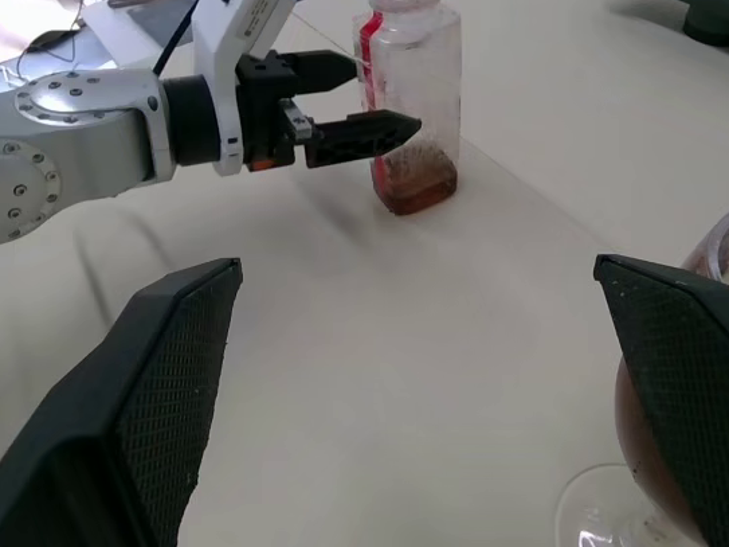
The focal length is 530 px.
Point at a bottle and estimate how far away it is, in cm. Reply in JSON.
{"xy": [407, 39], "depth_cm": 29.8}
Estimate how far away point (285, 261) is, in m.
0.35
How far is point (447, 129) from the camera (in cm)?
34.9
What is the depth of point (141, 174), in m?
0.28
